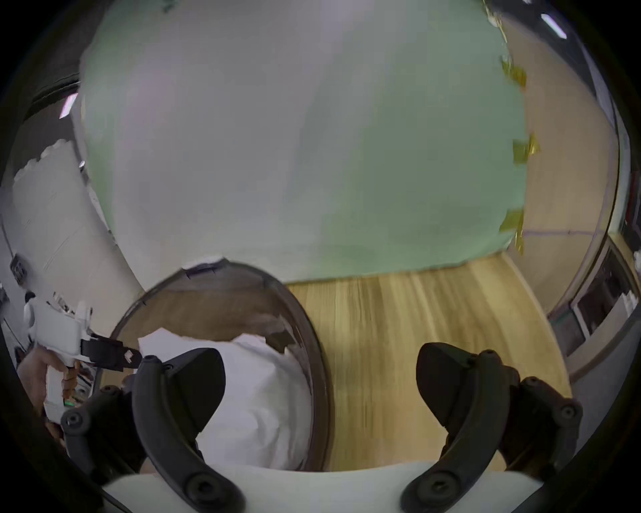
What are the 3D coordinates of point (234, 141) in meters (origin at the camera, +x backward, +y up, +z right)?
(-0.263, 0.195, -0.146)

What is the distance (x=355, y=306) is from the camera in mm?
344

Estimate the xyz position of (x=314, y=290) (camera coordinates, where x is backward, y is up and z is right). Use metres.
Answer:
(-0.394, -0.069, -0.012)

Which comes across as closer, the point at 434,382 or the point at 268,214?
the point at 434,382

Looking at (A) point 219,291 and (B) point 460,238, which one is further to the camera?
(B) point 460,238

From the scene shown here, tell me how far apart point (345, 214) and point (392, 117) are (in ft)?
0.608

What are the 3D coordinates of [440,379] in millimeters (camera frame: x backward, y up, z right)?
(-62, -54, 53)

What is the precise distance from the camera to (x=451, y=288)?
1.059ft

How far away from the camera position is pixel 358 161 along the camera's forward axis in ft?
0.904

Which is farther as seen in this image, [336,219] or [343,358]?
[336,219]

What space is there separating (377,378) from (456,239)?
0.309m

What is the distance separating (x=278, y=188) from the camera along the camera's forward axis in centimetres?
30.8

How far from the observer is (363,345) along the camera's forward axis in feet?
0.931

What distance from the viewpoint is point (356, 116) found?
0.235 m

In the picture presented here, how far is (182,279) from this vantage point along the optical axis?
0.822ft

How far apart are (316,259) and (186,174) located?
0.319m

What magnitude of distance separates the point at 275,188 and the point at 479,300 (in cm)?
44.3

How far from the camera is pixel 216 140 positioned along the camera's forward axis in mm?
259

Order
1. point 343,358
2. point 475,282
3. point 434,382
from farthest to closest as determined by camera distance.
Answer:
1. point 475,282
2. point 343,358
3. point 434,382

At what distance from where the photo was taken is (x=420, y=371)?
81mm

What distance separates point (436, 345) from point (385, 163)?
11.11 inches

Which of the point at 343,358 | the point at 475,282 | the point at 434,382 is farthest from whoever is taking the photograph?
the point at 475,282

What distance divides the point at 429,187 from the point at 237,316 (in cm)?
39.1
